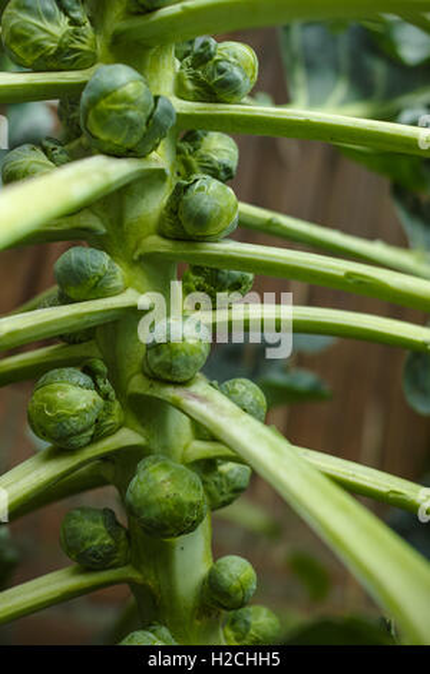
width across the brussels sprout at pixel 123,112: 3cm.
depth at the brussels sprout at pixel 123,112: 45cm.
